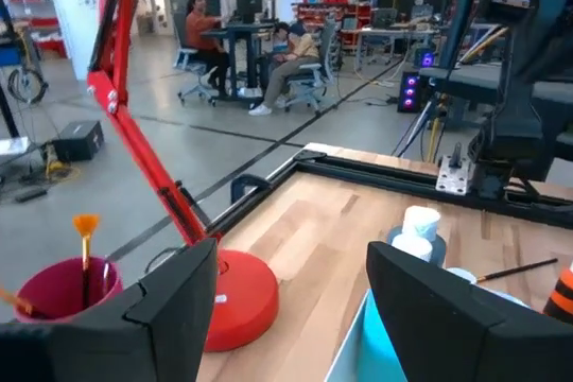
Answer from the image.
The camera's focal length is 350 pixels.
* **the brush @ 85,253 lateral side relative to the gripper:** left
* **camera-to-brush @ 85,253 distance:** 29.8 centimetres
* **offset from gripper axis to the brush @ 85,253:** left: 16.5 centimetres, then down: 9.5 centimetres
